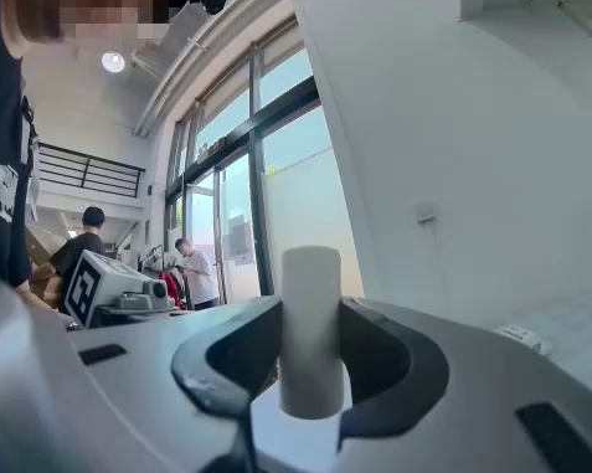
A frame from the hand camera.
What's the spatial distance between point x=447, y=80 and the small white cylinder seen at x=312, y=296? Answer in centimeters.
130.0 centimeters.
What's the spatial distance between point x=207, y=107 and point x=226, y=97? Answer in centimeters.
65.4 centimeters.
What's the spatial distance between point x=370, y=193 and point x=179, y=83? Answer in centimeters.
430.0 centimeters.
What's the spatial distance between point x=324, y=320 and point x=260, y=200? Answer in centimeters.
176.4 centimeters.
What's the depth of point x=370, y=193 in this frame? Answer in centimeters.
90.9 centimeters.
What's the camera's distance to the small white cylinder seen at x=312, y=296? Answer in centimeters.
10.1 centimeters.
